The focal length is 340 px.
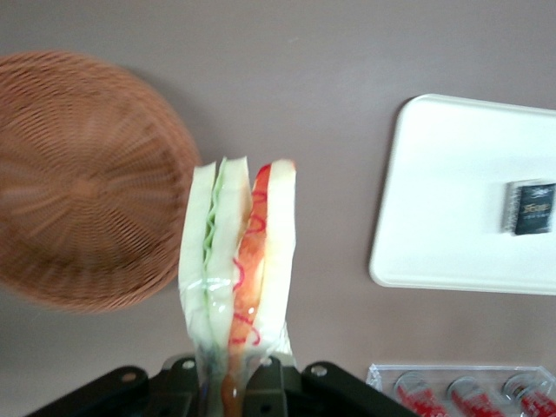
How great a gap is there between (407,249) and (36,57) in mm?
494

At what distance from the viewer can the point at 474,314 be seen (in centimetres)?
52.9

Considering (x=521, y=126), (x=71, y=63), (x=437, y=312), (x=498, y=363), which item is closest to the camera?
(x=71, y=63)

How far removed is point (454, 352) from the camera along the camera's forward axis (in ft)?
1.790

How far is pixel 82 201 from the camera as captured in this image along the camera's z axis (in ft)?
1.358

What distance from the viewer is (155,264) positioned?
41.8 cm

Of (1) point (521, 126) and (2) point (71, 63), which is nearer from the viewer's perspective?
(2) point (71, 63)

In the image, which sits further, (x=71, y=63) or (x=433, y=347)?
(x=433, y=347)

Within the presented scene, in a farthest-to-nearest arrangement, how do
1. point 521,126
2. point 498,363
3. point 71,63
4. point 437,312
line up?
1. point 498,363
2. point 437,312
3. point 521,126
4. point 71,63

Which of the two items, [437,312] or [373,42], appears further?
[437,312]

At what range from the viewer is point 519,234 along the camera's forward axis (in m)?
0.462

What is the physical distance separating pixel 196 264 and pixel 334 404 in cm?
6.3

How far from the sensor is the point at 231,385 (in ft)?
0.353

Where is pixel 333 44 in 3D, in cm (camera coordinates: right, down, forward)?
(6.4, -20.4, 40.7)

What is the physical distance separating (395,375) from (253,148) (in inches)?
16.91

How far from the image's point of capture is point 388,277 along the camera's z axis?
1.620 feet

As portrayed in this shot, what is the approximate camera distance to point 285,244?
0.394 feet

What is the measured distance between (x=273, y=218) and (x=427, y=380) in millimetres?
568

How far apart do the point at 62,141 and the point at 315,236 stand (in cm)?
33.6

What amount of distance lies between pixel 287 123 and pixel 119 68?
0.685ft

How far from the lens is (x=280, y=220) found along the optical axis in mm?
122

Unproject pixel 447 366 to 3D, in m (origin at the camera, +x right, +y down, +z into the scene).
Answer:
(0.276, 0.253, 0.552)

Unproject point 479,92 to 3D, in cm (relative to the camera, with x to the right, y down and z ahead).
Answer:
(26.1, -15.7, 43.7)
